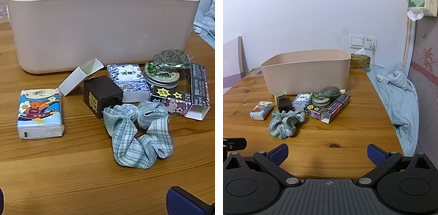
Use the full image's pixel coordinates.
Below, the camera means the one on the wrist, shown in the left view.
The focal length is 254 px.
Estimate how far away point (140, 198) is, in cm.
22.8
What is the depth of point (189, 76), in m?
0.35
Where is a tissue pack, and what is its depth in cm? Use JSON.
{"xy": [39, 114], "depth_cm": 27.0}
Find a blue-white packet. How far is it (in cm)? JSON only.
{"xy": [129, 81], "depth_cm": 31.8}
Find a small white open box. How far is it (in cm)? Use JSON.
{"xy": [81, 76], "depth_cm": 28.6}
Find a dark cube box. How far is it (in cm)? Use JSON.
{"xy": [102, 100], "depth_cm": 28.0}
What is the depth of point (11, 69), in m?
0.37
